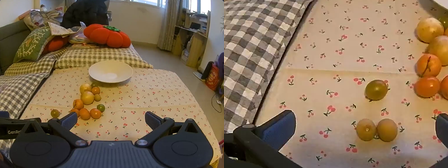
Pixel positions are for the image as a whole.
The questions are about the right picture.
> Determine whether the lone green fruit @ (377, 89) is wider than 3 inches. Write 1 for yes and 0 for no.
0
